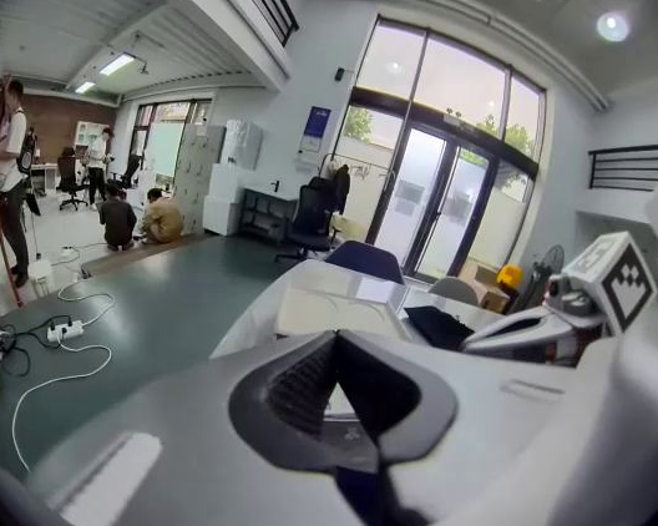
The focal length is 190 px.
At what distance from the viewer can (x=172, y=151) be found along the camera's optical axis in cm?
276.8

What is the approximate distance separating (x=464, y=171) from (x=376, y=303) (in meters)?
3.25

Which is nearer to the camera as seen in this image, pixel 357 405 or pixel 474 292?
pixel 357 405

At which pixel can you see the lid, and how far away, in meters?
[333, 313], 0.360 meters

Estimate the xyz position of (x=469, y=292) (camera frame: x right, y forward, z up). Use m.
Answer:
(0.776, 0.906, -0.180)

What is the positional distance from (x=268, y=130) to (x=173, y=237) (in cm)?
208.5

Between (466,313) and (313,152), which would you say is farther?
(313,152)

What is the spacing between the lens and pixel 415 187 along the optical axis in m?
2.62

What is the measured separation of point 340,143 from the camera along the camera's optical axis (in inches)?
99.97

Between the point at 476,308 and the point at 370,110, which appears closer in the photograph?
the point at 476,308

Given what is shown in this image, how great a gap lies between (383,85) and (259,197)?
2.62 metres

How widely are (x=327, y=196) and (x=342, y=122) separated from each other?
4.204 feet

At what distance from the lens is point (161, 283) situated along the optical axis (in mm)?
1317

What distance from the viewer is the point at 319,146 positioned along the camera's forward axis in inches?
92.26

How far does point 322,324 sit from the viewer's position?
319 millimetres

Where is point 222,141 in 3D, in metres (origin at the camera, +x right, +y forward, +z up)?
(-1.584, 2.195, 1.750)

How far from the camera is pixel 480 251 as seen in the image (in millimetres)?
2726

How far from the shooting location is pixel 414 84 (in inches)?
78.62
